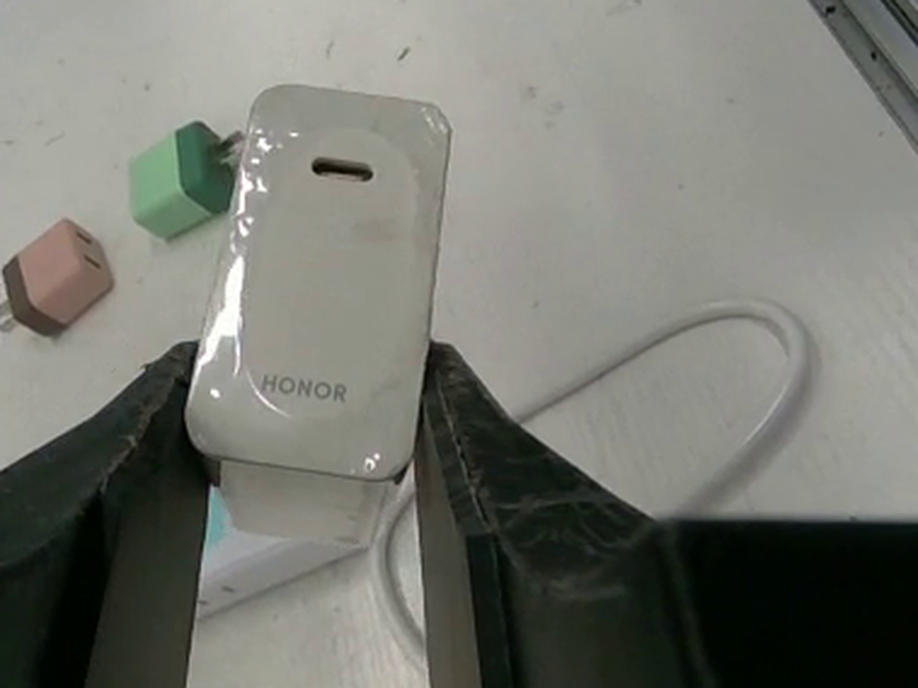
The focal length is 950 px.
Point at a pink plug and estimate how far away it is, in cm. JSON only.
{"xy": [56, 274], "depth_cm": 45.9}
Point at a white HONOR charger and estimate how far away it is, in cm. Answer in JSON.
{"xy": [318, 274], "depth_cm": 12.3}
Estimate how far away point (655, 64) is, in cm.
37.0
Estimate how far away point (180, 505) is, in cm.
11.5
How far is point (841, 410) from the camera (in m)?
0.282
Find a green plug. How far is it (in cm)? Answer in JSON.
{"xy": [173, 178], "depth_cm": 44.4}
